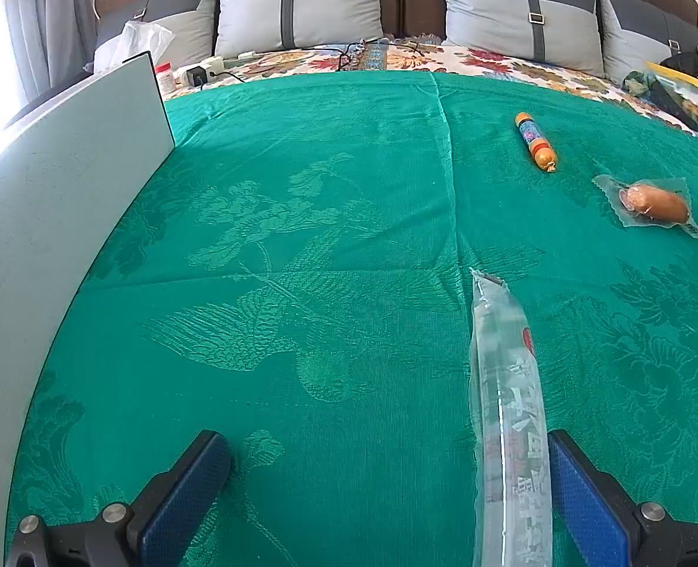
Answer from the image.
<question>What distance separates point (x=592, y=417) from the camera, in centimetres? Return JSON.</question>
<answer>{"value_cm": 10.2}</answer>
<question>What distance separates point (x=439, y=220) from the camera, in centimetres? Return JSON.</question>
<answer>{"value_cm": 18.1}</answer>
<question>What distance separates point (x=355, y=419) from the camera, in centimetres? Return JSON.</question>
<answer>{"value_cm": 11.3}</answer>
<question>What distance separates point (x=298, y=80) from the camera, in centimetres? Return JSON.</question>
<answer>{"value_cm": 39.9}</answer>
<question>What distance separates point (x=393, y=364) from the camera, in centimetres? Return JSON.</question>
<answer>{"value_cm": 12.7}</answer>
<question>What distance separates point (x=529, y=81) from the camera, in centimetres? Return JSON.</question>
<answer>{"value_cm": 65.6}</answer>
